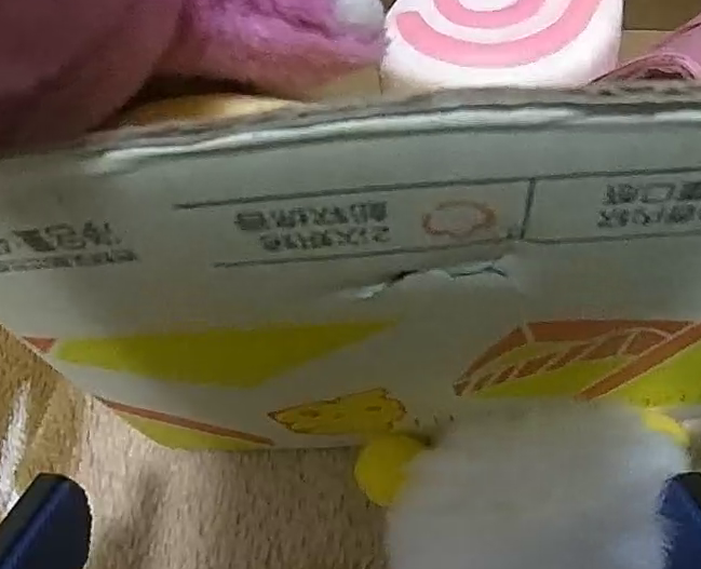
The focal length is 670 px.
> Is the surface at <216, 10> further back in the scene than the surface at <534, 37>? Return JSON.
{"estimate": false}
> Given the surface at <396, 121> and the surface at <341, 63>, return the one farther from the camera. Return JSON.
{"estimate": "surface at <341, 63>"}
> Give me the range from the camera to the surface at <334, 62>. Answer in inches. Return JSON.
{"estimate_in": 3.6}
> depth of the surface at <679, 516>
Answer in inches. Return JSON.
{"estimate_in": 3.7}
